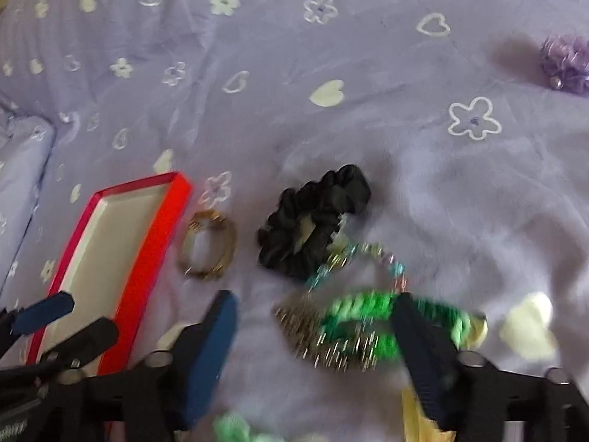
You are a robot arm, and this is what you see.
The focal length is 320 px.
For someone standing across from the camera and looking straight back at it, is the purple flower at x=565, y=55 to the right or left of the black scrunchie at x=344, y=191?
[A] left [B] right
A
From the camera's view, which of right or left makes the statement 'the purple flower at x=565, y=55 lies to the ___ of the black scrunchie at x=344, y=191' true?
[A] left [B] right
B
